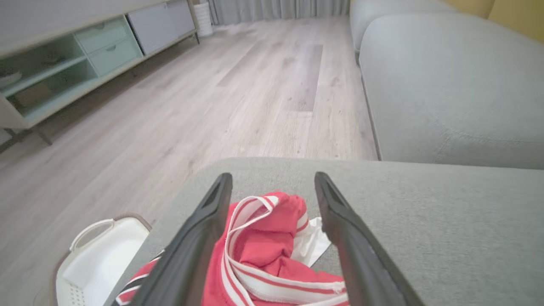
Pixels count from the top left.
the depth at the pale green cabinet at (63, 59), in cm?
Maybe 129.4 cm.
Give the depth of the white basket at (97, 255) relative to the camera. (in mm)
It's roughly 520 mm from the lens.
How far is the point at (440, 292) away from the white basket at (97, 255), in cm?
About 70.7 cm apart.
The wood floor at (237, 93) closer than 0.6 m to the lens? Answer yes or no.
no
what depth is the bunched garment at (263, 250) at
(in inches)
6.6 in or so.
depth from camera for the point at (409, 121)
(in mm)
Estimated at 538 mm.
